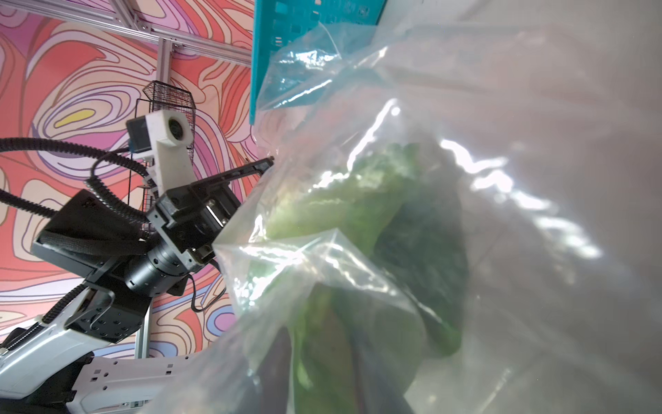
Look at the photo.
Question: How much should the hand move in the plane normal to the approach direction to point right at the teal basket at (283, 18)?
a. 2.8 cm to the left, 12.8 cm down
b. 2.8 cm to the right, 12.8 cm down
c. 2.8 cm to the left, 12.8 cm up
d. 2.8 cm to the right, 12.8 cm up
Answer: c

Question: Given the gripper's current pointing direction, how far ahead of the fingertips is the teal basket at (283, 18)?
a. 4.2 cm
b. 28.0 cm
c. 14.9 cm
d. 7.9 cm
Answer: c

